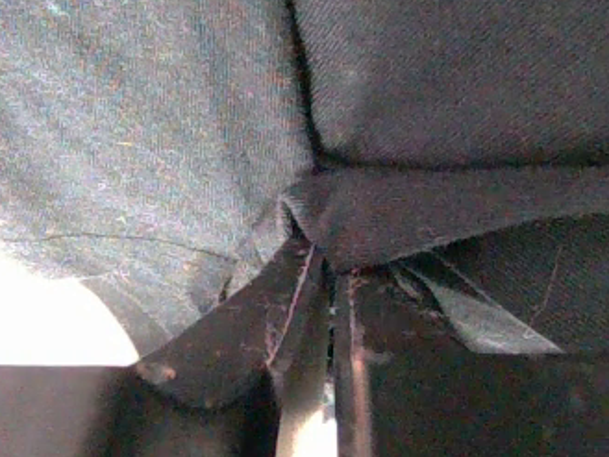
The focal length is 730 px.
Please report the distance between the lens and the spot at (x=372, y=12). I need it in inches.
4.0in

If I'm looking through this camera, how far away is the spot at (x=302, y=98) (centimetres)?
12.6cm

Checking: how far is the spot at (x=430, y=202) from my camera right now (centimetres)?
12.0cm

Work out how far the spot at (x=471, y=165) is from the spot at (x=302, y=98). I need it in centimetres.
3.1cm

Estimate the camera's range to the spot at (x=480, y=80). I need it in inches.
4.1in

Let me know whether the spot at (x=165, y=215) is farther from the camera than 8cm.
yep

